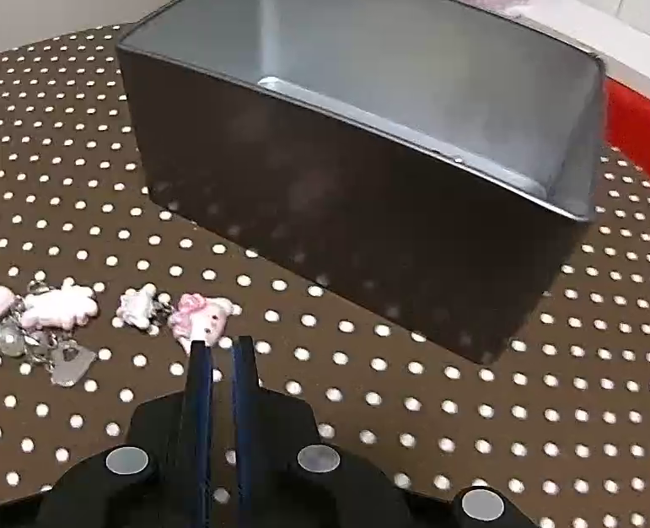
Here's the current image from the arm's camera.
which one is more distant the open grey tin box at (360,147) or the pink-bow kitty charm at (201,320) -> It's the pink-bow kitty charm.
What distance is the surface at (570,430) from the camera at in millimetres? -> The camera is 149 millimeters from the surface at (570,430).
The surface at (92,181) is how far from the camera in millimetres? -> Estimated at 194 millimeters.
